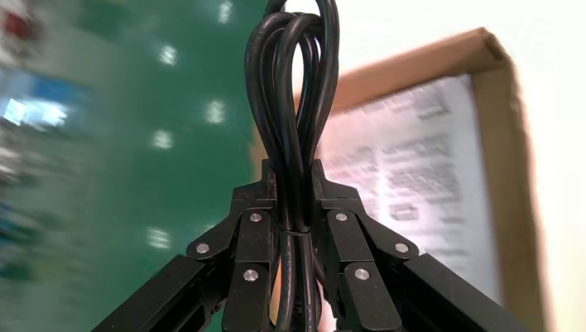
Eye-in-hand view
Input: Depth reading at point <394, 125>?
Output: around 30.2 centimetres
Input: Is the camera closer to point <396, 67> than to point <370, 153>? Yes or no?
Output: yes
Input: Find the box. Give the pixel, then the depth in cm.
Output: <504, 85>, 25.3 centimetres
